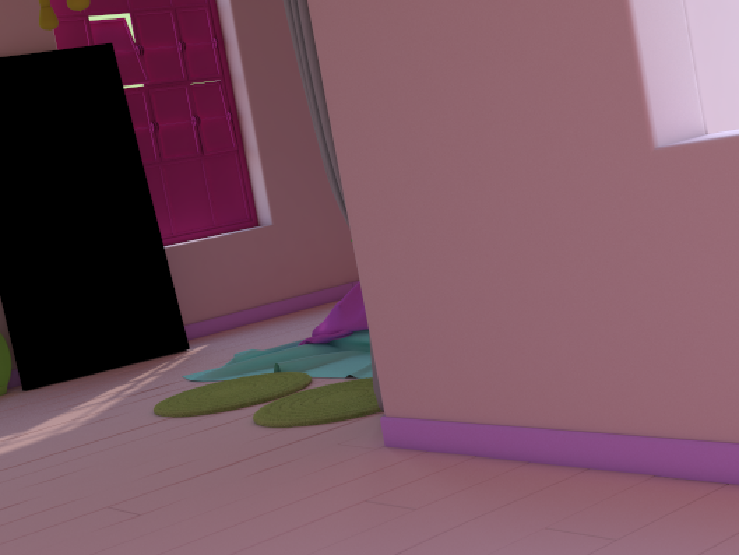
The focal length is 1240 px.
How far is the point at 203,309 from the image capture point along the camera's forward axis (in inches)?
364

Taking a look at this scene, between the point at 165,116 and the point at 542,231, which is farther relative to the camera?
the point at 165,116

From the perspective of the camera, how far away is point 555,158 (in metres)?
3.65

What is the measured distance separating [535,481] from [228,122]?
21.1ft

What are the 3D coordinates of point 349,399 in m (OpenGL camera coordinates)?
(-0.09, -0.53, -5.48)

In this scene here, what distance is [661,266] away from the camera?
11.2 ft

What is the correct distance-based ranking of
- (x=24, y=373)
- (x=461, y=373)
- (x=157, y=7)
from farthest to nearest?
1. (x=157, y=7)
2. (x=24, y=373)
3. (x=461, y=373)

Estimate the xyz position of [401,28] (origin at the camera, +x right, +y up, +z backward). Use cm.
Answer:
(11, 82, -405)

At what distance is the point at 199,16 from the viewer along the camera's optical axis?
959cm

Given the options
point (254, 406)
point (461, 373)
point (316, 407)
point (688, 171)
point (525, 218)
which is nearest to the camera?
point (688, 171)

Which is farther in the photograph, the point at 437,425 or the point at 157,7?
the point at 157,7

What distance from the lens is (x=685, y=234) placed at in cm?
334

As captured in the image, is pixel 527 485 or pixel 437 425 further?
pixel 437 425

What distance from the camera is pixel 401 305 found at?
4.35 m

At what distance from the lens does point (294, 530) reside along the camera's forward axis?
3703mm

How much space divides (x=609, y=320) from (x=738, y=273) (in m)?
0.48

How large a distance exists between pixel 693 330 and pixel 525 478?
74 cm

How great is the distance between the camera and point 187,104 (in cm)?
949

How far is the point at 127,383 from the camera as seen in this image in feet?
24.5

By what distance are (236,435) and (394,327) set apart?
1.20 m

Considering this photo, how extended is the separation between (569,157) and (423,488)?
1.13 meters

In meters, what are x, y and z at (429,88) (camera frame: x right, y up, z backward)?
(0.19, 0.61, -4.01)

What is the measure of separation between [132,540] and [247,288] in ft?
18.5
